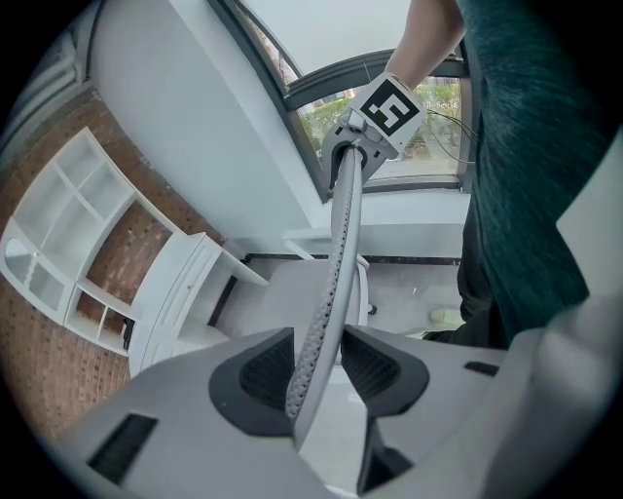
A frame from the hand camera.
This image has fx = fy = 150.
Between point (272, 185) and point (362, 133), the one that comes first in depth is point (362, 133).
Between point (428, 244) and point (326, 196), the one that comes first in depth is point (428, 244).
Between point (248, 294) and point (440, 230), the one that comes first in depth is point (440, 230).
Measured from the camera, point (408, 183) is 77 centimetres away.
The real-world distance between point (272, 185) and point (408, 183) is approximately 81 centimetres.
